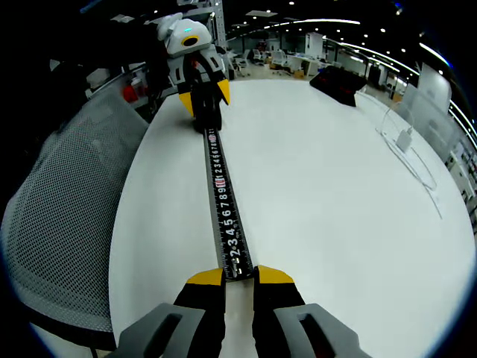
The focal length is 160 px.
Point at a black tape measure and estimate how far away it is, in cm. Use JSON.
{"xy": [237, 266], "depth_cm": 11.6}
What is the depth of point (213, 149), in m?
0.216
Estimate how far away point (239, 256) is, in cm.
12.2
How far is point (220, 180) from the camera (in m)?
0.180
